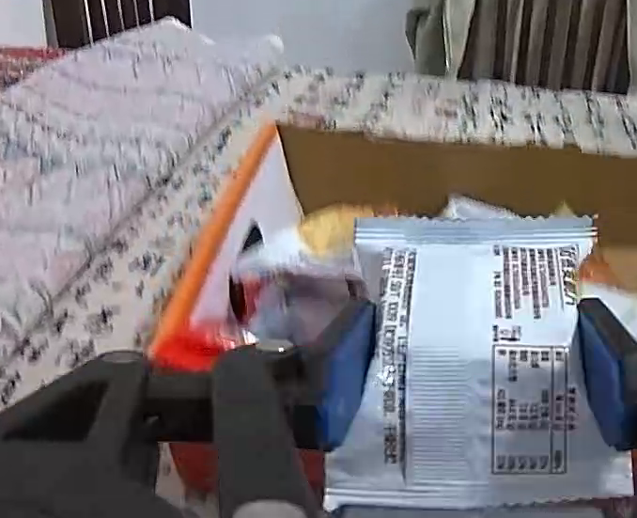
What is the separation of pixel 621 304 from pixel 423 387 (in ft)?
0.701

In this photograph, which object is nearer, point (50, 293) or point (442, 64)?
point (50, 293)

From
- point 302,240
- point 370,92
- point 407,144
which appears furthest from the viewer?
point 370,92

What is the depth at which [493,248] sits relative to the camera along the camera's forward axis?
15.2cm

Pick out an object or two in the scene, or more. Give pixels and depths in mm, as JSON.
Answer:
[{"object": "white snack packet", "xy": [475, 365], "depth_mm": 135}, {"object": "box", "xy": [518, 167], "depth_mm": 412}]

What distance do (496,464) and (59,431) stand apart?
80 millimetres

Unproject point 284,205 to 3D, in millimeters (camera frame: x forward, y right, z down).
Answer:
(421, -21, -32)

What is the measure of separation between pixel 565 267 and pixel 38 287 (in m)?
0.301

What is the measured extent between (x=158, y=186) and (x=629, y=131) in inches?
16.50

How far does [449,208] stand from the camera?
0.414 m

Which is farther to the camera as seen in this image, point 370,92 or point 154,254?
point 370,92

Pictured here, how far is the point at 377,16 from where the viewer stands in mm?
1866

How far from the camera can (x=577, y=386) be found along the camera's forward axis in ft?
0.424

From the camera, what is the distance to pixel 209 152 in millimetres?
547

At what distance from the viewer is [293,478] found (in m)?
0.074

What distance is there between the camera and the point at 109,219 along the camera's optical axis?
0.429m

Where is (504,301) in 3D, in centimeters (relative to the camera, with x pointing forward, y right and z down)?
(14.2, 3.8, 0.9)

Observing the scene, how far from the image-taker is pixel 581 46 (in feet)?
4.311
